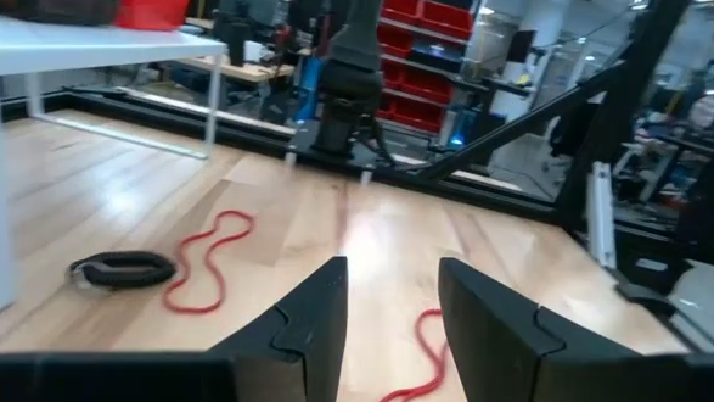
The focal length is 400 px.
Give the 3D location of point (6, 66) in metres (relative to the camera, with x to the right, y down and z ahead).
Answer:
(-0.157, -0.060, 0.177)

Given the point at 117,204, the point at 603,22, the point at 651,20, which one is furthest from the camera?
the point at 603,22

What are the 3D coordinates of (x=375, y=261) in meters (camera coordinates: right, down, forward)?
(0.017, 0.055, 0.361)

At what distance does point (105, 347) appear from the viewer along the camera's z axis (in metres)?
0.21

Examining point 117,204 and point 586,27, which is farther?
point 586,27

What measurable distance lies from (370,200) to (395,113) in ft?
11.28

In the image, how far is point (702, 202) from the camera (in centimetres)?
60.0

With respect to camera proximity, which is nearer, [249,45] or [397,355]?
[397,355]

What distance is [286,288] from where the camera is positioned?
293 millimetres

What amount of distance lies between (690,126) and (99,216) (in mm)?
4551

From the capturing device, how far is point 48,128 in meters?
0.46

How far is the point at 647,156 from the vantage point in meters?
3.57

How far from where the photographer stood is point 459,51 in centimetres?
363.8

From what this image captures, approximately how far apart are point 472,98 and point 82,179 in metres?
3.65

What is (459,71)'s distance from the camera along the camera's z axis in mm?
3645

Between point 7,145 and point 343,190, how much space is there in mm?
353

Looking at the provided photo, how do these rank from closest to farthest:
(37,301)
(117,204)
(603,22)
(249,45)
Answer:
(37,301) → (117,204) → (249,45) → (603,22)

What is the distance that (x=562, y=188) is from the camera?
0.58 m

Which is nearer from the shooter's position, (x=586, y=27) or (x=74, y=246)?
(x=74, y=246)

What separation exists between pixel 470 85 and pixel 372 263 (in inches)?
138.99

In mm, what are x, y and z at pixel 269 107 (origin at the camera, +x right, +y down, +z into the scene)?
(-432, -458, 1955)

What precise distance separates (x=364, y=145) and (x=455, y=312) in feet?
1.75

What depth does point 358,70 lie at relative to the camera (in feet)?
1.65
